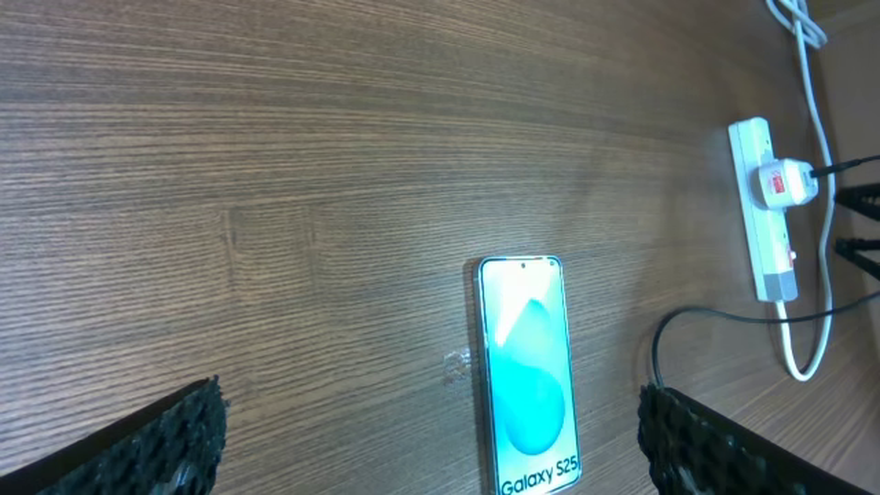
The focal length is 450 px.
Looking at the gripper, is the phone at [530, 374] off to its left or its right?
Pretty sure it's right.
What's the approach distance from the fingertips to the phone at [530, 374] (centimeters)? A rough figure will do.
Approx. 14 centimeters.
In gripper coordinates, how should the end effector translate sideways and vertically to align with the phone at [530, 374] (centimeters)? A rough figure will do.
The gripper should go 5 centimeters to the right and 12 centimeters down.
